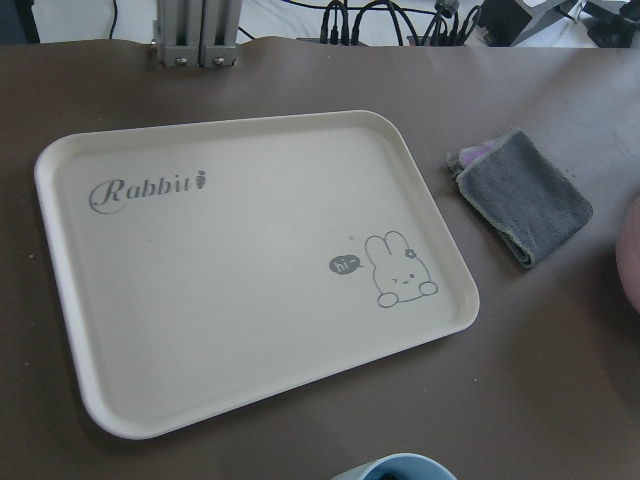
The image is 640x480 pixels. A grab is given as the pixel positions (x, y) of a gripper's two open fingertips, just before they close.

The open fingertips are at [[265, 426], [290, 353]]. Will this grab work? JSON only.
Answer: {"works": false, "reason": "slips"}

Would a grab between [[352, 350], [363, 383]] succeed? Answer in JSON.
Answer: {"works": false, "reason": "off_balance"}

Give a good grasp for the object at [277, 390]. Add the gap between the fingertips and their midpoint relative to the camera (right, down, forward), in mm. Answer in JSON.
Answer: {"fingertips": [[264, 354], [293, 424]], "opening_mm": 53, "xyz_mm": [-30, 106, 336]}

